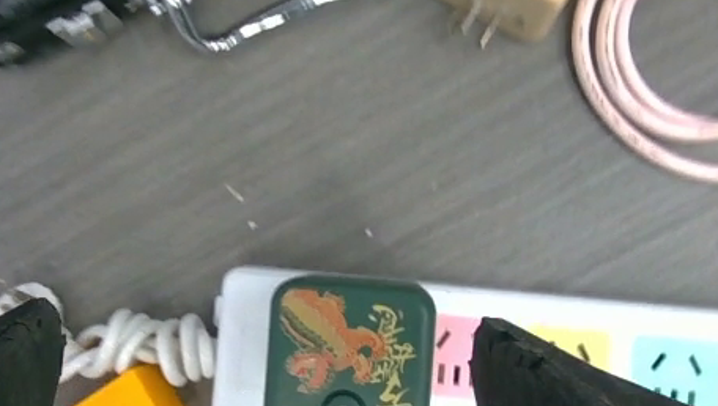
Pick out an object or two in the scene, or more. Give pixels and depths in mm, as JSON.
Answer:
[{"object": "white power strip", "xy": [717, 367], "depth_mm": 277}, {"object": "dark green cube plug", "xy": [350, 362], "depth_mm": 227}]

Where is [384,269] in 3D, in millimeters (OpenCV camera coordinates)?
(11, 31, 318)

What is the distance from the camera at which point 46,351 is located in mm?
127

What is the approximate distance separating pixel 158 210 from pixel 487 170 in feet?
0.518

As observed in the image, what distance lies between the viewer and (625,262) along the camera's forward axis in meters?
0.312

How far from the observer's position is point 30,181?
33.4 cm

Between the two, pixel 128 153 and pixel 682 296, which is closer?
pixel 682 296

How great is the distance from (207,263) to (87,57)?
0.123 meters

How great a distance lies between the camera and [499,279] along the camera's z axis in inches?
12.37

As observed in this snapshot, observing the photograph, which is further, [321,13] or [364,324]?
[321,13]

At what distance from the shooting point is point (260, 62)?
331 mm

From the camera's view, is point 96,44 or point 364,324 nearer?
point 364,324

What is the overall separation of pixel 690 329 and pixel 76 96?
0.298 meters

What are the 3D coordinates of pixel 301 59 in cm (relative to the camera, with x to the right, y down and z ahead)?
(-2.9, -6.9, 33.0)

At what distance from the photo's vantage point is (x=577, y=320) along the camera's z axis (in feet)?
0.923

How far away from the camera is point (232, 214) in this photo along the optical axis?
0.325 metres

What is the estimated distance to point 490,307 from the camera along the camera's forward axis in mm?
284

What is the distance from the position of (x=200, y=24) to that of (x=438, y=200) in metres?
0.145
